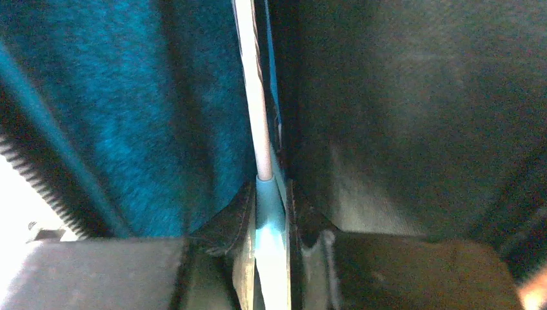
The surface at 264,149 lies at roughly 13 centimetres from the camera.
The depth of the surface at 198,144 minus the depth of the surface at 508,167 comes out to 6 centimetres.
The segment joining the surface at 200,260 and the surface at 79,137 has a length of 8 centimetres.
Seen from the camera, the surface at 487,188 lies further off than the surface at 200,260 by about 4 centimetres.
The camera sees the surface at 79,137 at a depth of 9 centimetres.
The surface at 246,25 sits 10 centimetres from the camera.
distance from the surface at 487,188 to the surface at 198,144 is roughly 11 centimetres
